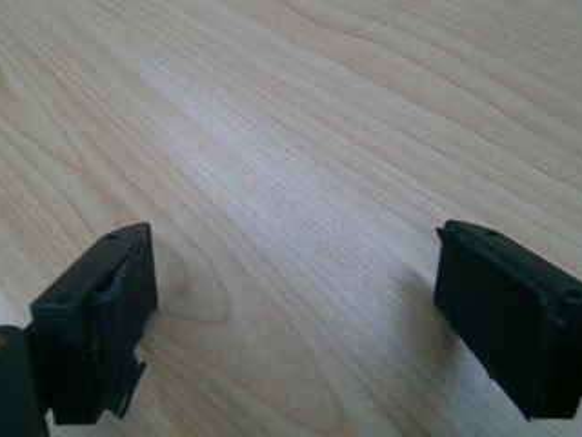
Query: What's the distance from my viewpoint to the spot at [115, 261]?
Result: 0.070 meters
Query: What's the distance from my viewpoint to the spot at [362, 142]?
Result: 0.133 meters
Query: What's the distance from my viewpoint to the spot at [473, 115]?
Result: 0.142 meters
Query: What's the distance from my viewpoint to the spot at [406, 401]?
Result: 0.096 meters
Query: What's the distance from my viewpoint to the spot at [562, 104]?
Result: 0.146 meters
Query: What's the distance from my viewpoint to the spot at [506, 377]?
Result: 0.072 meters
